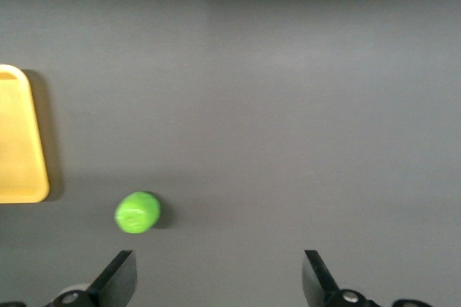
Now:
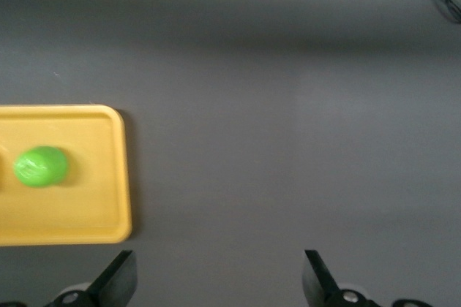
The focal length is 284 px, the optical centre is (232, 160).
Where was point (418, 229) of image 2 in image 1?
[346, 190]
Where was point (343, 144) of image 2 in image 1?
[260, 101]
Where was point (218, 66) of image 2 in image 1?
[122, 20]
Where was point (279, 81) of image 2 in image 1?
[187, 34]
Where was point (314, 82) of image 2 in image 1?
[224, 34]
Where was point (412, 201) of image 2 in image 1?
[339, 161]
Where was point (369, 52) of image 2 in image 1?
out of view
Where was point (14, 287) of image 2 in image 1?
out of view
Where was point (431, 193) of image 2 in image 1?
[359, 152]
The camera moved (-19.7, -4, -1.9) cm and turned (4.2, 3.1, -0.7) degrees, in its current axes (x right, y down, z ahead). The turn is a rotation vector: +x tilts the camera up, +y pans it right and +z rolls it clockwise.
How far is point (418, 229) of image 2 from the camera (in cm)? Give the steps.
Same point in image 1: (346, 190)
Lens distortion: small
Corrected for the turn = (346, 190) rotated by (-4.2, -3.1, 0.7) degrees = (329, 212)
Parallax in x = 329 - 418 = -89 px
Pixels from centre = 329 - 232 = 97 px
Depth = (focal length · move right - pixels from centre · move ahead) / parallax = (284 · (-19.7) - 97 · (-1.9)) / (-89) = (-5594.8 - (-184.3)) / (-89) = -5410.5 / (-89) = 60.8 cm
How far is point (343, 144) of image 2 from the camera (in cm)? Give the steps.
Same point in image 1: (260, 101)
Lens distortion: small
Corrected for the turn = (260, 101) rotated by (-4.2, -3.1, 0.7) degrees = (245, 123)
Parallax in x = 245 - 343 = -98 px
Pixels from centre = 245 - 232 = 13 px
Depth = (focal length · move right - pixels from centre · move ahead) / parallax = (284 · (-19.7) - 13 · (-1.9)) / (-98) = (-5594.8 - (-24.7)) / (-98) = -5570.1 / (-98) = 56.8 cm
